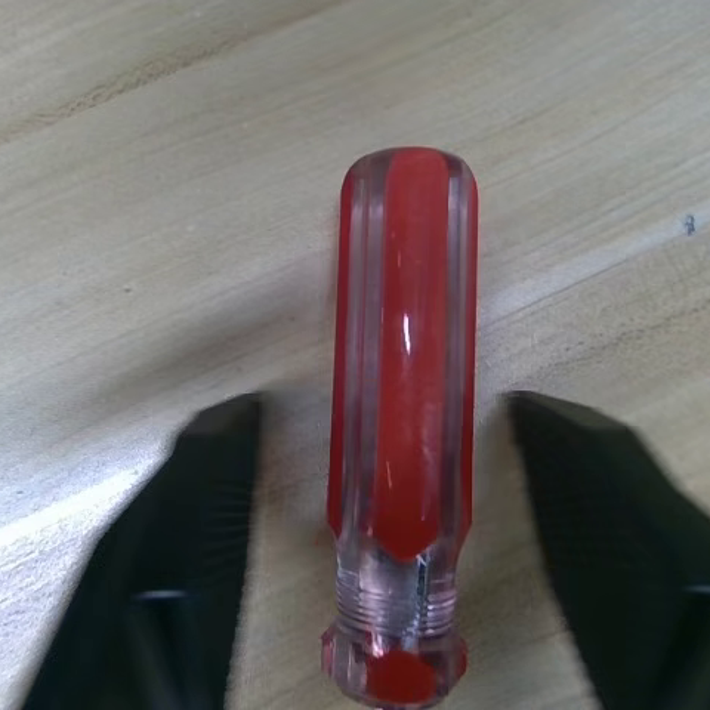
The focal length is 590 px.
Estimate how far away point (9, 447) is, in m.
0.11
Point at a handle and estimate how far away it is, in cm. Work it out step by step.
Location: (403, 339)
Endpoints: (331, 426), (472, 431)
Apparent span = √((472 - 331)² + (431 - 426)²) = 141 px
Physical span ≈ 2.2 cm
Distance from the camera = focal length × physical span / apparent span = 590 × 2.2 / 141 = 9.2 cm
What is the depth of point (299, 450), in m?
0.11
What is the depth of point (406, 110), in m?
0.11
